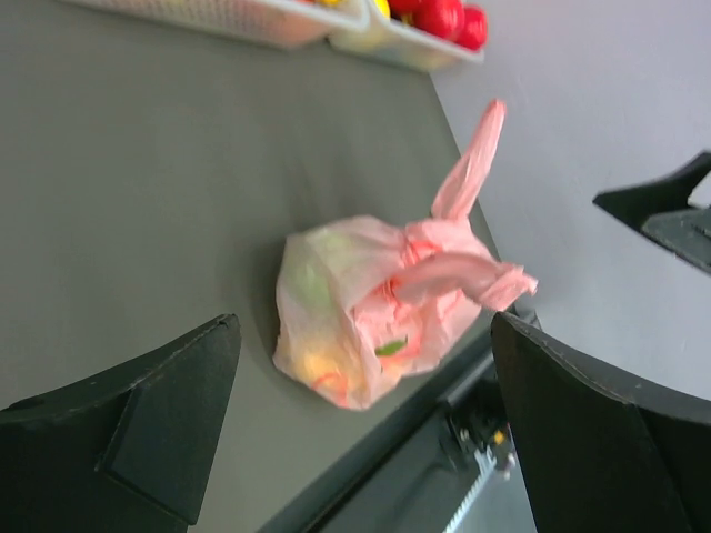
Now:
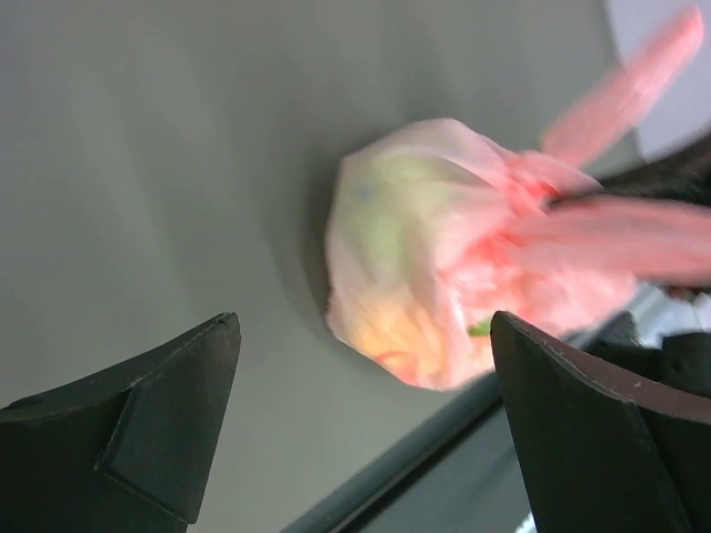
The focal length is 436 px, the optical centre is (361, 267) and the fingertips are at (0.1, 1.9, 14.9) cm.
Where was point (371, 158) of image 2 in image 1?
[306, 236]
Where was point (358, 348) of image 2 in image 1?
[300, 377]
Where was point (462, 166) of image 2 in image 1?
[368, 236]
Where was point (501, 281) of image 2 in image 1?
[398, 315]
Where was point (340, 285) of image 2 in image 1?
[288, 324]
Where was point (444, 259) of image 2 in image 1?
[359, 298]
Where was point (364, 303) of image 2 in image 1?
[306, 337]
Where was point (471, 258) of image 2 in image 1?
[374, 298]
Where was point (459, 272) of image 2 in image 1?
[366, 309]
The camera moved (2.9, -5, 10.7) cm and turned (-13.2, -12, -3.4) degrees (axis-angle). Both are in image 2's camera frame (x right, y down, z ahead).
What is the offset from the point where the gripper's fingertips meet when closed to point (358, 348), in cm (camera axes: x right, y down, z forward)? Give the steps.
Match in image 1: (300, 377)
Lens distortion: small
Without the rotation = (300, 377) rotated by (13.2, 12, 3.4) degrees = (389, 273)
Parallax in y = 273 - 348 = -75 px
Pixels from centre = 273 - 267 = 6 px
Depth = (focal length * move down - pixels from centre * move ahead) / parallax = (436 * (-5) - 6 * 10.7) / (-75) = (-2180 - 64.2) / (-75) = -2244.2 / (-75) = 29.9 cm
Right of the camera = (x - centre x) * depth / focal length = (358 - 361) * 29.9 / 436 = -0.2 cm
Down from the camera = (y - centre y) * depth / focal length = (348 - 267) * 29.9 / 436 = 5.6 cm
Offset = (right, down, depth) - fingertips = (-0.2, 5.6, 29.9) - (0.1, 1.9, 14.9) = (-0.3, 3.7, 15.0) cm
Between the fingers? no
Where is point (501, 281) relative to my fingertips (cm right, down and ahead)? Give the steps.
Match in image 1: (398, 315)
Lens distortion: small
Without the rotation = (398, 315) rotated by (13.2, 12, 3.4) degrees = (493, 219)
Parallax in y = 219 - 281 = -62 px
Pixels from centre = 219 - 267 = -48 px
Depth = (focal length * move down - pixels from centre * move ahead) / parallax = (436 * (-5) - (-48) * 10.7) / (-62) = (-2180 - (-513.6)) / (-62) = -1666.4 / (-62) = 26.9 cm
Right of the camera = (x - centre x) * depth / focal length = (501 - 361) * 26.9 / 436 = 8.6 cm
Down from the camera = (y - centre y) * depth / focal length = (281 - 267) * 26.9 / 436 = 0.9 cm
Offset = (right, down, depth) - fingertips = (8.6, 0.9, 26.9) - (0.1, 1.9, 14.9) = (8.5, -1.0, 12.0) cm
Between the fingers? no
